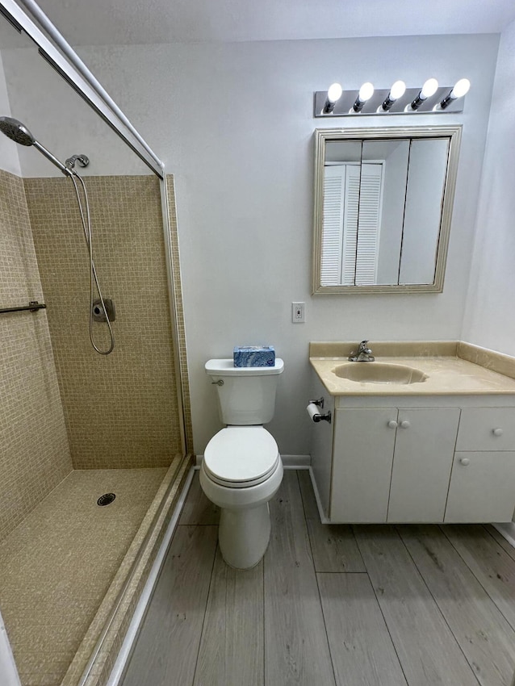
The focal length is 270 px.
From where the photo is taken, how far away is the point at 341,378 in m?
1.43

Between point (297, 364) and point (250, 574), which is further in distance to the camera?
point (297, 364)

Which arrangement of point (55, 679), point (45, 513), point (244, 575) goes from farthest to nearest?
1. point (45, 513)
2. point (244, 575)
3. point (55, 679)

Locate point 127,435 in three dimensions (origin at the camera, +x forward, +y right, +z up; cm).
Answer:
(172, -83, -59)

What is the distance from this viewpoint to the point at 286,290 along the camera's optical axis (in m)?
1.57

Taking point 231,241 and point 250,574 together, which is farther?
point 231,241

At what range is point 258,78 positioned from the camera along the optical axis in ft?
4.46

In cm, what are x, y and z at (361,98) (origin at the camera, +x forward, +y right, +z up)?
(129, 50, 118)

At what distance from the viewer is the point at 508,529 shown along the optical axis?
4.22ft

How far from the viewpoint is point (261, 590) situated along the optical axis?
3.52ft

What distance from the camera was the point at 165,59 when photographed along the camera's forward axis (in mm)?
1345

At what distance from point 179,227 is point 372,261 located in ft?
3.60

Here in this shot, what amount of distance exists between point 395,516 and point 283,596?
0.61 metres

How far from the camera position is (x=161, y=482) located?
5.14 ft

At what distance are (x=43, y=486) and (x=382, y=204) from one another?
243 cm

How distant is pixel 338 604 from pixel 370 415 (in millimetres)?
724

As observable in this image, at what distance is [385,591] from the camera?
1071 mm

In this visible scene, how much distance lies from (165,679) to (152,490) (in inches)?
32.8

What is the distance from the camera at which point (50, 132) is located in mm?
1383

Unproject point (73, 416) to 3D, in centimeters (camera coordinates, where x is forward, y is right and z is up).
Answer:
(167, -115, -46)

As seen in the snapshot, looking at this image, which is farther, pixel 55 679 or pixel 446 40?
pixel 446 40

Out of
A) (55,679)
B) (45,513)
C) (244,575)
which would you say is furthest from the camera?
(45,513)

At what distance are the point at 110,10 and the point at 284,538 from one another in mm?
2506
